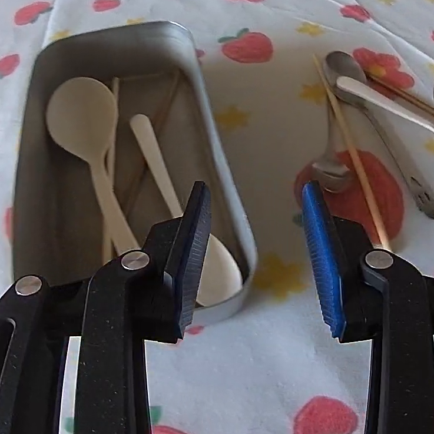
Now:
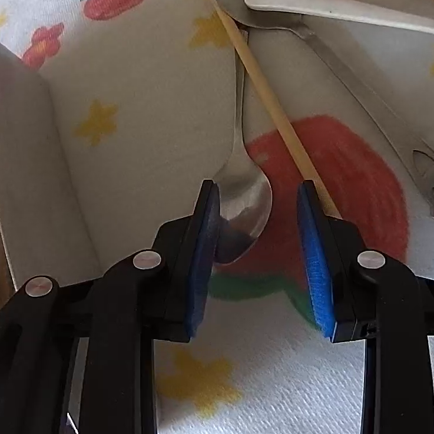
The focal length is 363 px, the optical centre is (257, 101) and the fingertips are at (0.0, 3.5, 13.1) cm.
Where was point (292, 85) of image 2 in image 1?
[357, 133]
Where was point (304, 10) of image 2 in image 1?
[368, 98]
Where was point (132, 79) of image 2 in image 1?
[260, 102]
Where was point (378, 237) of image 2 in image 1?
[388, 212]
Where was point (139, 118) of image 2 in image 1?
[266, 124]
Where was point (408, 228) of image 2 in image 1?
[404, 211]
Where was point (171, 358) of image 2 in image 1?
[263, 258]
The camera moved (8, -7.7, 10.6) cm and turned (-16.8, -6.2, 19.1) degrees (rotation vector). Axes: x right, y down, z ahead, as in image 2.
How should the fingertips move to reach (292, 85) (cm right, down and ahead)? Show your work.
Same point in image 1: (357, 133)
Lens distortion: small
Without the rotation = (357, 133) rotated by (16.8, 6.2, -19.1) degrees = (391, -18)
Shift in y = -18 - 85 = -103 px
Pixels from centre = -18 - 101 = -119 px
Depth = (focal length × move down - pixels from centre × move ahead) / shift = (363 × (-7.7) - (-119) × 10.6) / (-103) = (-2795.1 - (-1261.4)) / (-103) = -1533.7 / (-103) = 14.9 cm
Right of the camera = (x - centre x) × depth / focal length = (292 - 257) × 14.9 / 363 = 1.4 cm
Down from the camera = (y - centre y) × depth / focal length = (85 - 101) × 14.9 / 363 = -0.7 cm
Offset = (right, down, depth) - fingertips = (1.4, -0.7, 14.9) - (0.0, 3.5, 13.1) = (1.4, -4.2, 1.8) cm
Between the fingers? no
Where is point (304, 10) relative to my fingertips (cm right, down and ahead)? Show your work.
Same point in image 1: (368, 98)
Lens distortion: small
Without the rotation = (368, 98) rotated by (16.8, 6.2, -19.1) degrees = (394, -61)
Shift in x = 394 - 304 = 90 px
Pixels from centre = 394 - 257 = 137 px
Depth = (focal length × move right - pixels from centre × move ahead) / shift = (363 × 8 - 137 × 10.6) / 90 = (2904 - 1452.2) / 90 = 1451.8 / 90 = 16.1 cm
Right of the camera ≈ 2.1 cm
Down from the camera ≈ -4.2 cm
Offset = (right, down, depth) - fingertips = (2.1, -4.2, 16.1) - (0.0, 3.5, 13.1) = (2.1, -7.7, 3.0) cm
Between the fingers? no
